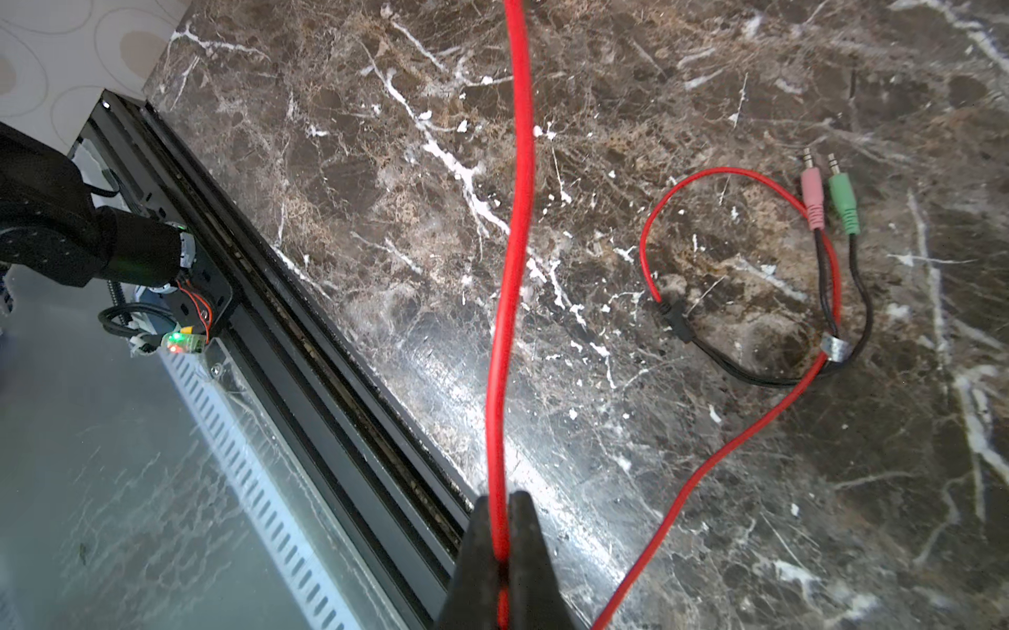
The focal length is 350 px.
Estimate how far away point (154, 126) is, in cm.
43.7
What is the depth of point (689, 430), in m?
0.211
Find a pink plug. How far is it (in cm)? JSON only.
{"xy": [811, 180], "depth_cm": 20.2}
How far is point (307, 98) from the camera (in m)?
0.350
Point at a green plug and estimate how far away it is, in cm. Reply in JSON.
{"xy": [842, 193], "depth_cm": 19.9}
